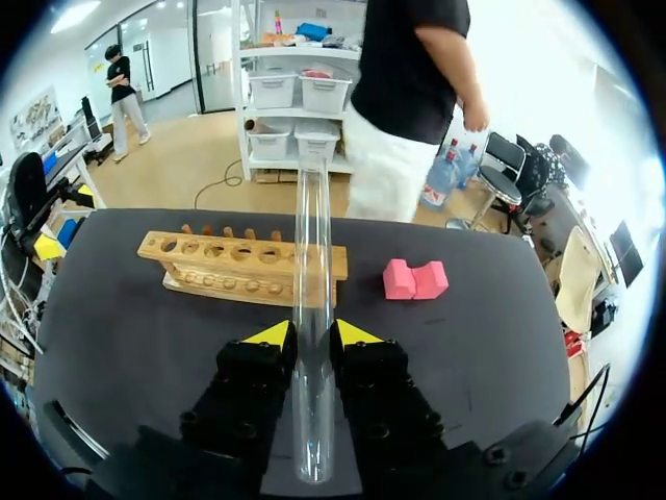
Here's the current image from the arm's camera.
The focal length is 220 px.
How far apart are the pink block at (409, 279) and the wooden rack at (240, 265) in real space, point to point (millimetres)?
204
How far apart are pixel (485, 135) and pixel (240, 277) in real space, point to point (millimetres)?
2417
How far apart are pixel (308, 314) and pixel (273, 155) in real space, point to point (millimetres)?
1556
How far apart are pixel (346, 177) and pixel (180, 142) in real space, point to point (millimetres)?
2023
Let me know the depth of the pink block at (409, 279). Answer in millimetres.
265
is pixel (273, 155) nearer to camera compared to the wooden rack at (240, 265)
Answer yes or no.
no
